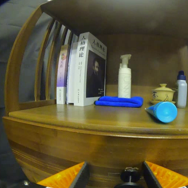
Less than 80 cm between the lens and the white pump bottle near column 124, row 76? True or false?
True

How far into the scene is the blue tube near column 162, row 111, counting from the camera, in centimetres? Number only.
14.6

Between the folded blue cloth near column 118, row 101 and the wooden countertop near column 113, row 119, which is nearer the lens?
wooden countertop

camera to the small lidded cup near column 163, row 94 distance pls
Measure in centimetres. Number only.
32.2

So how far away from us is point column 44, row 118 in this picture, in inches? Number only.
7.0

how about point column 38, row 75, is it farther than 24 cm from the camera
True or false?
True

